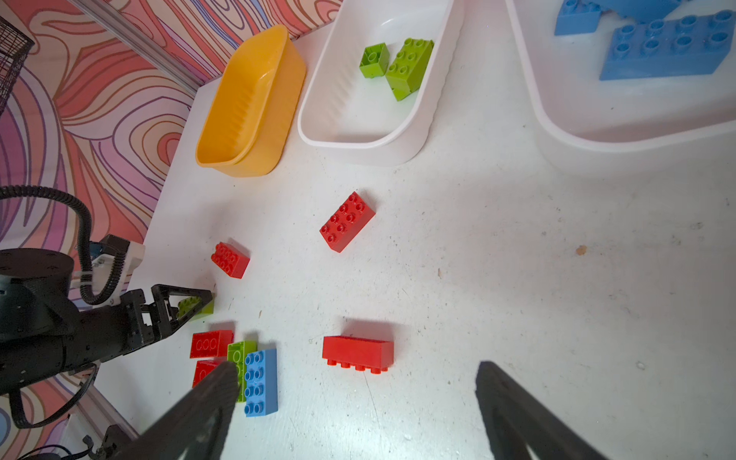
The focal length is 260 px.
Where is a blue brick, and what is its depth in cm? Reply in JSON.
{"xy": [262, 388], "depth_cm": 29.4}
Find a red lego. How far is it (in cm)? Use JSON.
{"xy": [354, 214], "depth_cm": 29.7}
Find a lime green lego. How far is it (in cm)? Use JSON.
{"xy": [404, 75], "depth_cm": 28.6}
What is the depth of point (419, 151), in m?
0.301
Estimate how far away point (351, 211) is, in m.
0.302
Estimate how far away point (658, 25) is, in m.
0.199
